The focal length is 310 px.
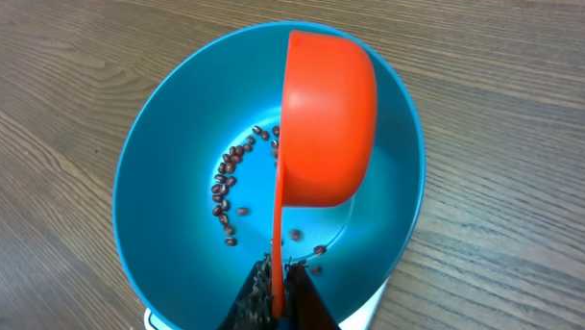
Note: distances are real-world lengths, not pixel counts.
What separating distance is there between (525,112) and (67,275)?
1.361 feet

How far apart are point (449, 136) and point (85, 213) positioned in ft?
1.132

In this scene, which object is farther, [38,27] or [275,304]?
[38,27]

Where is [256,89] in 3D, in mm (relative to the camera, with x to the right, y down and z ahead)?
(-24, -51, 212)

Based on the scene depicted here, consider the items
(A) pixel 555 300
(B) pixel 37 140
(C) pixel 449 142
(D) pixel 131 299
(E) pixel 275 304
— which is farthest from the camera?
(B) pixel 37 140

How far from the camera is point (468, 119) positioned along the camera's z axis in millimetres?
227

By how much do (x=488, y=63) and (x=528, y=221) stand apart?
0.118 meters

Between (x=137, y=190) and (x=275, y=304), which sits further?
(x=137, y=190)

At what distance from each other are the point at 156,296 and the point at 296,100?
0.123 m

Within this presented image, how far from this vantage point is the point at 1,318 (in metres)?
0.306

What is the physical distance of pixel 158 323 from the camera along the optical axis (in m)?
0.235

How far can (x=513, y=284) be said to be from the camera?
189mm

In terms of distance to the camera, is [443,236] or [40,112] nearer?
[443,236]

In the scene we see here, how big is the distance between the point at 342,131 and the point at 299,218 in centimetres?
12.1

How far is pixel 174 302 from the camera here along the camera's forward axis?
0.155m

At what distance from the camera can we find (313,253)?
0.642 ft

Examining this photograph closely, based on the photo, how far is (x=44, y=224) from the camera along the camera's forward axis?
32.8 centimetres

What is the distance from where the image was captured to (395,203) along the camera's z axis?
0.525 ft

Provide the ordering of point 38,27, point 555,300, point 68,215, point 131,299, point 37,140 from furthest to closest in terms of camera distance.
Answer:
point 38,27 → point 37,140 → point 68,215 → point 131,299 → point 555,300

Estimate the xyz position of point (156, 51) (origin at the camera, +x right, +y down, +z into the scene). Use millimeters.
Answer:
(-159, -133, 359)

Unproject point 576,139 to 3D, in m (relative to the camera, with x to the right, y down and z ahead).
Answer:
(0.183, -0.017, 0.202)

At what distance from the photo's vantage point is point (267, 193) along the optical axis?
0.215 meters

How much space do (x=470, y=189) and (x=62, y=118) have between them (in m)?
0.441
